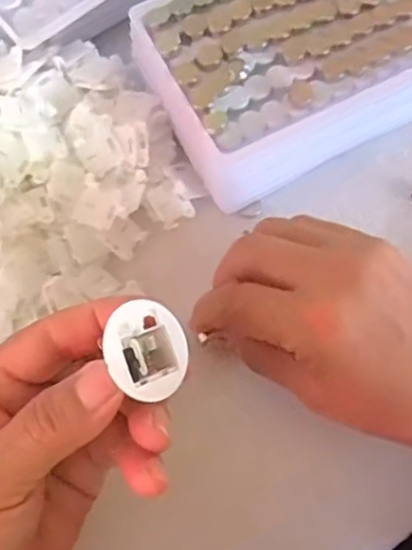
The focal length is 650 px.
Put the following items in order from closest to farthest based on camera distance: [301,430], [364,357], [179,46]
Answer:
[364,357]
[301,430]
[179,46]

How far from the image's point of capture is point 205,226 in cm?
32.6

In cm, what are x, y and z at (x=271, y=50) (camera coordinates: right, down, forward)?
(3.0, -10.3, 31.8)

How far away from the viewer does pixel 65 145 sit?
0.319 m

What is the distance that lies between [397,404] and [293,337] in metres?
0.045

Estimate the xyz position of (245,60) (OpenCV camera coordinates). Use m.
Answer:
(0.018, -0.098, 0.315)

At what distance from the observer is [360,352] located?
0.768 ft

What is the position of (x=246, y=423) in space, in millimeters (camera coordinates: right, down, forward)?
(18, 68, 291)

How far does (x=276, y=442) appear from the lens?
28.9cm

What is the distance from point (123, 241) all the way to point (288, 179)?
0.283ft

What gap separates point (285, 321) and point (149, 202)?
0.356 feet

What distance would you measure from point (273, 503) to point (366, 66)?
203 millimetres

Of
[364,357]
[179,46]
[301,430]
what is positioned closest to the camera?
[364,357]

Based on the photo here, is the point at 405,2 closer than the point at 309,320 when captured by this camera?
No

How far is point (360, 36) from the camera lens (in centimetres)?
32.2

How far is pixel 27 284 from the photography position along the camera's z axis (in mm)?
299

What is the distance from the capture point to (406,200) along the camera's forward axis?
33.4 cm

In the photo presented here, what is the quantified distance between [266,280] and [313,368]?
0.128ft

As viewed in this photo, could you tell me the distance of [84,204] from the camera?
1.024ft

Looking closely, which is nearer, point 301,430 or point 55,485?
point 55,485

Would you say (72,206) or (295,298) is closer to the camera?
(295,298)

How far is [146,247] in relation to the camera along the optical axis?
31.9 cm

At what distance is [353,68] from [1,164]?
0.167m
